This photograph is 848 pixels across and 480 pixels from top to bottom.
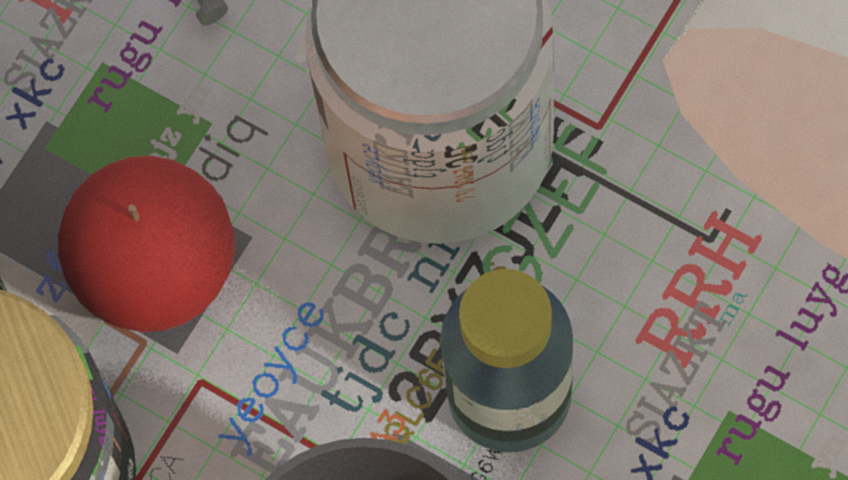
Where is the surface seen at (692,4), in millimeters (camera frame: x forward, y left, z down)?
(1117, -99, -87)

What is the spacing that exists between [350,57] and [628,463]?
0.608ft

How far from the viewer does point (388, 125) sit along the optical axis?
987mm

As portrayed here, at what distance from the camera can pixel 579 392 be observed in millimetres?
1071

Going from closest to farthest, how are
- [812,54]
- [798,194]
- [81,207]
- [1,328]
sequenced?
1. [812,54]
2. [798,194]
3. [1,328]
4. [81,207]

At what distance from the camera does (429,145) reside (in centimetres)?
99.4

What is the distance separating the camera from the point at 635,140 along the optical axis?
3.612 feet

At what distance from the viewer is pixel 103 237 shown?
103.8 cm

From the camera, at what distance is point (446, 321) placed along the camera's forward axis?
3.312 ft

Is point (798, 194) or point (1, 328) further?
point (1, 328)

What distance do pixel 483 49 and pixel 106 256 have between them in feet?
0.509

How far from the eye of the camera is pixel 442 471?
0.966 m

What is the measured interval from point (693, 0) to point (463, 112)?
17.1 cm

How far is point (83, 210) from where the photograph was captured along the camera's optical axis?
1045 millimetres

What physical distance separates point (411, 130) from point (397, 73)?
1.9 cm

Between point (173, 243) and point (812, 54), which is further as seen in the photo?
point (173, 243)

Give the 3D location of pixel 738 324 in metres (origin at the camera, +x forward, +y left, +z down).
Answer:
(1.077, -0.112, 0.030)
